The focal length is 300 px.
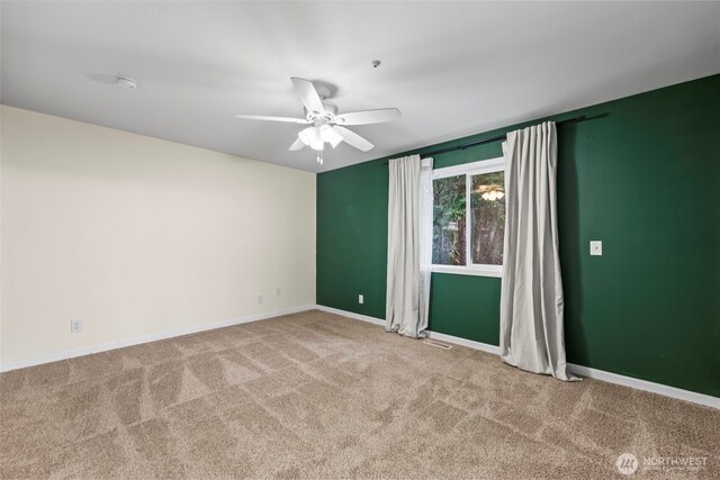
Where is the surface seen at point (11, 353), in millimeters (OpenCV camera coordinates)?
(-3142, 1025, 2734)

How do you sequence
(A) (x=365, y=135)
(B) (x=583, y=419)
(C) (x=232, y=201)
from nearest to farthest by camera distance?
(B) (x=583, y=419) < (A) (x=365, y=135) < (C) (x=232, y=201)

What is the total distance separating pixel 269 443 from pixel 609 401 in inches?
94.2

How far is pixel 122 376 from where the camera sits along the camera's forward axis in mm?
2600

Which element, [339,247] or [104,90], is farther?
[339,247]

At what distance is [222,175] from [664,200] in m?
4.62

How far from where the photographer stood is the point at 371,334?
12.5 ft

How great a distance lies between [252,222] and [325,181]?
1.40 meters

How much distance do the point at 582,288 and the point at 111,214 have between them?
15.5 ft

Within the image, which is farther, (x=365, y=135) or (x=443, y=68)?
(x=365, y=135)

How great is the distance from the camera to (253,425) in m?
1.92

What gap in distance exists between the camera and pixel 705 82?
2.19 meters

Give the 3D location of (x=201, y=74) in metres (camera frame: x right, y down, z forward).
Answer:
(-1.14, -1.19, 2.18)

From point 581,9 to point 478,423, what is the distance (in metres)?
2.44

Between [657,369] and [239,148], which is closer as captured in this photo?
[657,369]

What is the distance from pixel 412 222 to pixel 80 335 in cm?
377

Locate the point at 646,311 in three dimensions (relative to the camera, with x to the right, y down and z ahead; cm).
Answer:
(228, 57, 242)

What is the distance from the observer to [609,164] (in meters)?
2.56

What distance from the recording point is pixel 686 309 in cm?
226

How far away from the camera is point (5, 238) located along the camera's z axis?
2721mm

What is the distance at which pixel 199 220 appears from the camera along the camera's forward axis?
394cm

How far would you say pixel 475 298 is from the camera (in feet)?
11.0

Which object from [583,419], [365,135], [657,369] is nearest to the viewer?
[583,419]
